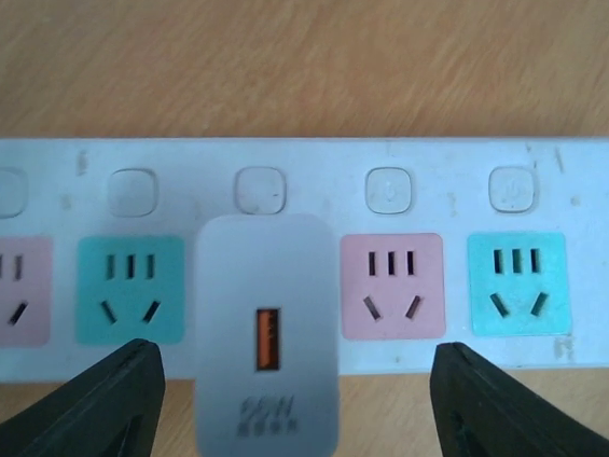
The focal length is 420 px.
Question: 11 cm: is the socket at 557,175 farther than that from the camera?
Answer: yes

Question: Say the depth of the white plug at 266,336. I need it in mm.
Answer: 84 mm

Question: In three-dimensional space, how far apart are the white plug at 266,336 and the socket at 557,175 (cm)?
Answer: 11.6 cm

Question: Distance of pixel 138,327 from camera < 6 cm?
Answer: no

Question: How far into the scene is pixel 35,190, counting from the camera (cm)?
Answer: 13.1 cm

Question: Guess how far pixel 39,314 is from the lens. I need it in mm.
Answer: 130 mm

